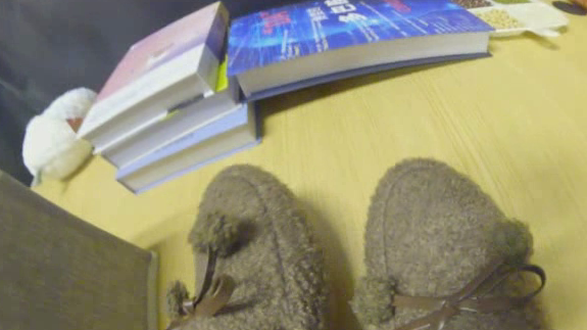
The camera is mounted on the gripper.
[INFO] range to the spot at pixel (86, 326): 16.3cm
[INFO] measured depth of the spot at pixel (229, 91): 28.9cm
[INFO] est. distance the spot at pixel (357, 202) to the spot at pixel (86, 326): 21.6cm
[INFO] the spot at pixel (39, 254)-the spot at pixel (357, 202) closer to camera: the spot at pixel (39, 254)
